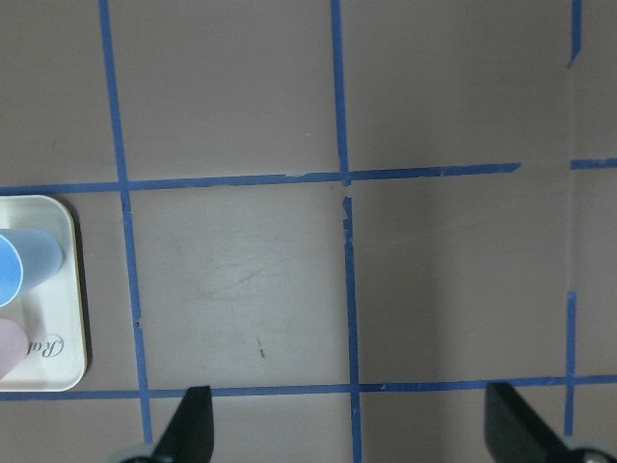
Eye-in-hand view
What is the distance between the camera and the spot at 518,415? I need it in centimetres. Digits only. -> 12.3
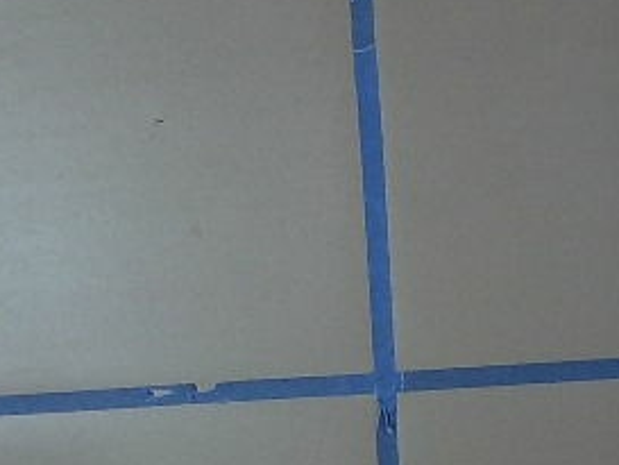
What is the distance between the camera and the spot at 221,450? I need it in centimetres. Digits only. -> 50.7
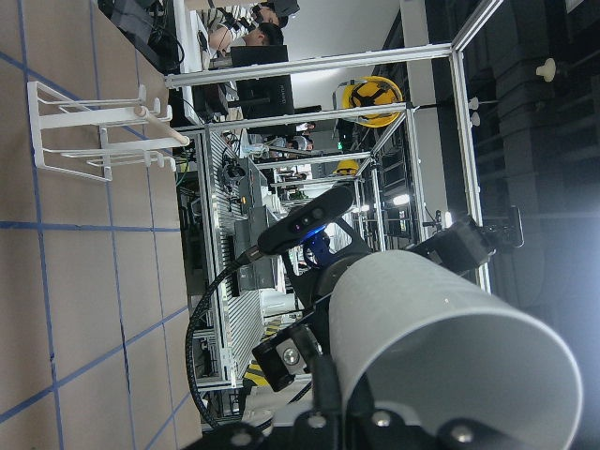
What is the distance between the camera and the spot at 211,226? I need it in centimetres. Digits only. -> 183.9
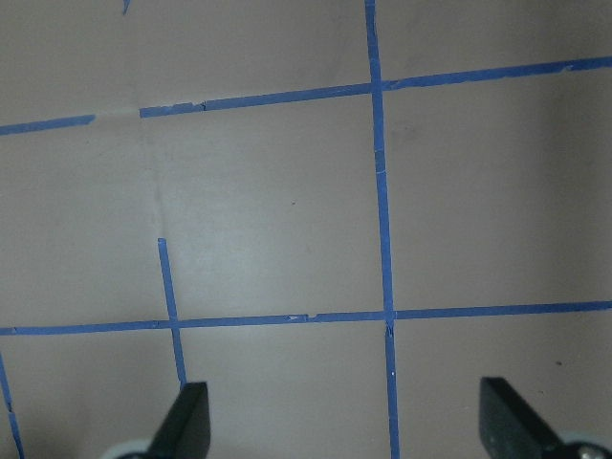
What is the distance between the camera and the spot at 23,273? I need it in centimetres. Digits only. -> 52.6
